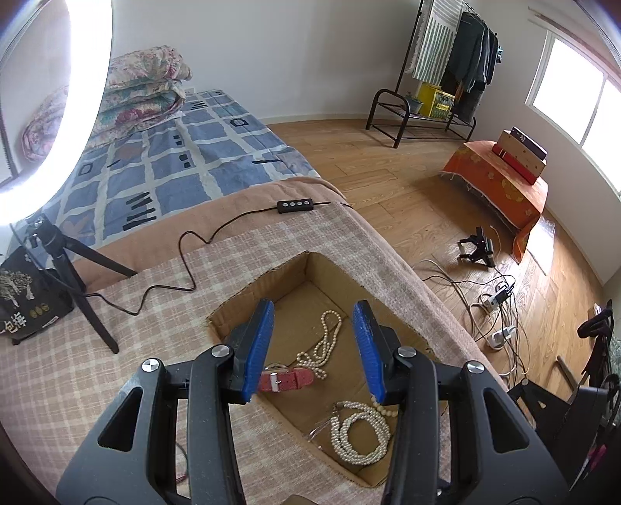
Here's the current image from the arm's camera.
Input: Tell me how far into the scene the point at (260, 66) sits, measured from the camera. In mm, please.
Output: Depth: 1133 millimeters.
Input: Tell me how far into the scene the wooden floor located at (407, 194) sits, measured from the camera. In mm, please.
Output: Depth: 1156 millimeters.
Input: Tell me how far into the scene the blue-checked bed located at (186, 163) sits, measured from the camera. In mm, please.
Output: Depth: 542 millimeters.
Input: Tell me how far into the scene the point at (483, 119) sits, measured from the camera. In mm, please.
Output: Depth: 1921 millimeters.
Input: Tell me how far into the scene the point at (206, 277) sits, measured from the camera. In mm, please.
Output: Depth: 327 millimeters.
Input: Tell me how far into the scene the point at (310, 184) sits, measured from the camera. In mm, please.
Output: Depth: 516 millimeters.
